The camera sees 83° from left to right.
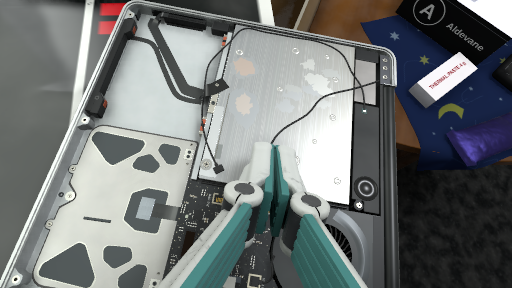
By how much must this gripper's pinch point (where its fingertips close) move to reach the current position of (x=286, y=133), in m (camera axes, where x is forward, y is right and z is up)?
(0.037, 0.013, 0.024)

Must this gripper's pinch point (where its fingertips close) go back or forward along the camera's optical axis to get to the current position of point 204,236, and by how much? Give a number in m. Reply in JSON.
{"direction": "back", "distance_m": 0.069}

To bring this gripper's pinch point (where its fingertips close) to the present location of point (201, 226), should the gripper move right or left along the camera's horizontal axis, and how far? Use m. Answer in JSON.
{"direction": "left", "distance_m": 0.043}

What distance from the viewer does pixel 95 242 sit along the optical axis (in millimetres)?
178

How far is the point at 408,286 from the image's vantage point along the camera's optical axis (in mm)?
902

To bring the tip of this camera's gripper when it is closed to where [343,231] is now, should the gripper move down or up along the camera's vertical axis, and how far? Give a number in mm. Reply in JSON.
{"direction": "down", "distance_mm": 39}

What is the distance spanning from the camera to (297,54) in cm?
23.5

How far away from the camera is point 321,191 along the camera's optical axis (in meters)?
0.195

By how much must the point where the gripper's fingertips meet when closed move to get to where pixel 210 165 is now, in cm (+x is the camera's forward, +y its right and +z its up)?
(2.2, -3.9, 0.2)

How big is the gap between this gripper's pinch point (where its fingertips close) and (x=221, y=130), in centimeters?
5.4

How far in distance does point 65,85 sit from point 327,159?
0.208m

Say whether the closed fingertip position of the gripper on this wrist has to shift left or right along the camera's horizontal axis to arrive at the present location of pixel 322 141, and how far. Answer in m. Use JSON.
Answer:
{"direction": "right", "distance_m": 0.039}

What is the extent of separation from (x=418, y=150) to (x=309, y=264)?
18.73 inches

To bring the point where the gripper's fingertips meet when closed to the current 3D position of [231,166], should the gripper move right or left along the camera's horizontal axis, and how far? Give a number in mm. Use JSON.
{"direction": "left", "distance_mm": 25}

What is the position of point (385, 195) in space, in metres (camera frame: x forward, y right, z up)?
(0.200, 0.089, -0.035)

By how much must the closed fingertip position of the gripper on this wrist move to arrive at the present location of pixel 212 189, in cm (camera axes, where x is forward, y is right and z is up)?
(2.0, -3.7, -1.3)

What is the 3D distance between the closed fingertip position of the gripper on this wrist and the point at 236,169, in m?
0.032

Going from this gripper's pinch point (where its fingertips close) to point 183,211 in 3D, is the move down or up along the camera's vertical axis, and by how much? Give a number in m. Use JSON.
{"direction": "down", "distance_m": 0.026}

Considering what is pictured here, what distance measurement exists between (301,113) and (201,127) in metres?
0.074

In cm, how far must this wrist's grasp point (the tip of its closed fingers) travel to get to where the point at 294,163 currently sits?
1.8
